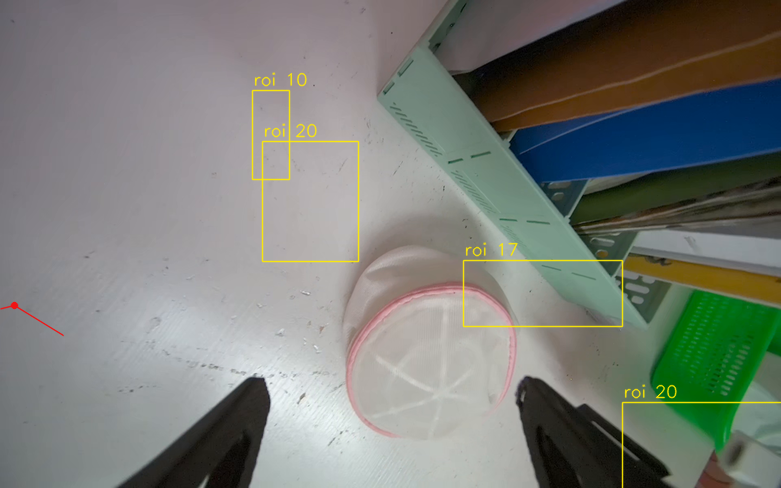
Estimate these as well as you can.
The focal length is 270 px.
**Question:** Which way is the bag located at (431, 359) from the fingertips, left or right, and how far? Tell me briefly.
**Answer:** Probably 1.3 inches to the right.

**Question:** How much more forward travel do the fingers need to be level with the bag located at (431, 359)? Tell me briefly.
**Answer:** Approx. 3.7 inches.

